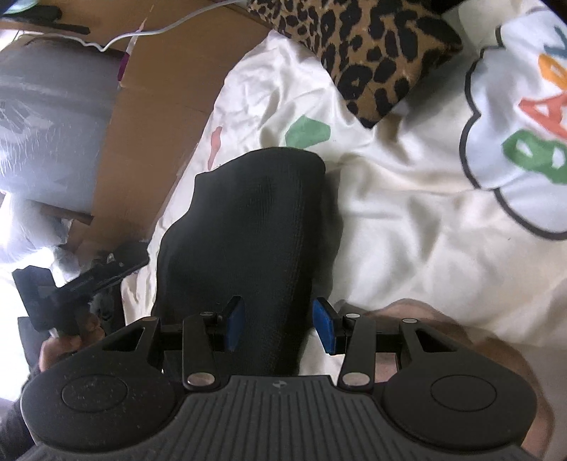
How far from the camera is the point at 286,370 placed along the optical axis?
0.492 feet

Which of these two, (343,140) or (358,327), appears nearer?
(358,327)

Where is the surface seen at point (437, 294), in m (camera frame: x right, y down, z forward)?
(0.077, 0.026, 0.110)

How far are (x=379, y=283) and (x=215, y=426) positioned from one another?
0.394 ft

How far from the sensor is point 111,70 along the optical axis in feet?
1.680

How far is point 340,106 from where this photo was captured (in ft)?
0.561

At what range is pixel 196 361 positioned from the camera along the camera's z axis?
6.3cm

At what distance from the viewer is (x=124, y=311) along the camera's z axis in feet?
2.087

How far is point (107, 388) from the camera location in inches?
1.78

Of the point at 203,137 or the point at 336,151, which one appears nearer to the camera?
the point at 336,151

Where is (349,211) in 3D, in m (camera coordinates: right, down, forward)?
(0.044, -0.018, 0.163)

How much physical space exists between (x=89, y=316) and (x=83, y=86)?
583 millimetres

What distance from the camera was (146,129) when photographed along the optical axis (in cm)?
49.3

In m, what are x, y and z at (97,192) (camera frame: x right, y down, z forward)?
(-0.535, -0.139, 0.628)

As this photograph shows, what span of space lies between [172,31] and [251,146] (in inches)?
11.21

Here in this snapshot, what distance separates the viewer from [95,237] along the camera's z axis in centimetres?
77.7

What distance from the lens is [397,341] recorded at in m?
0.082

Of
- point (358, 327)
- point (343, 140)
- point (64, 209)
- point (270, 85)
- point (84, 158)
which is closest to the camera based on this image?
point (358, 327)

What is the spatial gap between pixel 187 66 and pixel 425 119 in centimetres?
43.8

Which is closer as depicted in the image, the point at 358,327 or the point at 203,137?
the point at 358,327

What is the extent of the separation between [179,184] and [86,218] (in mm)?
505

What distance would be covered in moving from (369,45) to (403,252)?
12.4 centimetres

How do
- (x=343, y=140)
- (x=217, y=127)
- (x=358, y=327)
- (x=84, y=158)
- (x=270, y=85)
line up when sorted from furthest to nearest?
1. (x=84, y=158)
2. (x=217, y=127)
3. (x=270, y=85)
4. (x=343, y=140)
5. (x=358, y=327)
